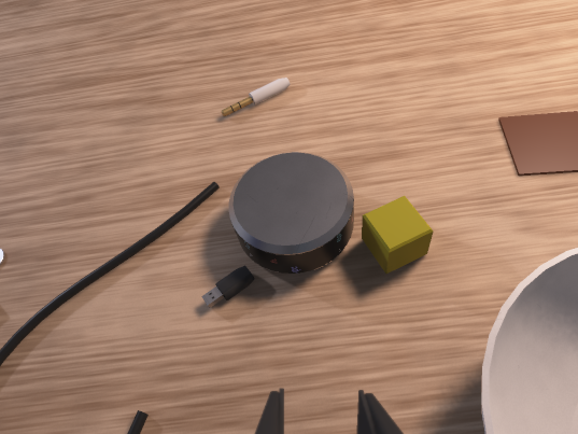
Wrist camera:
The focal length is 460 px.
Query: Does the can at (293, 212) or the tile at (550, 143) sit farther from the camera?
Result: the tile
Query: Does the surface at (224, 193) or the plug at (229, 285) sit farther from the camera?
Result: the surface at (224, 193)
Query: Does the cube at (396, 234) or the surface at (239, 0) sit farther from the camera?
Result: the surface at (239, 0)
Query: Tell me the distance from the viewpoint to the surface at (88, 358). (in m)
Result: 0.30m
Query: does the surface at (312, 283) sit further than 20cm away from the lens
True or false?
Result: true
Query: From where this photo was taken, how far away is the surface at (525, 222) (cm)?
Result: 31cm
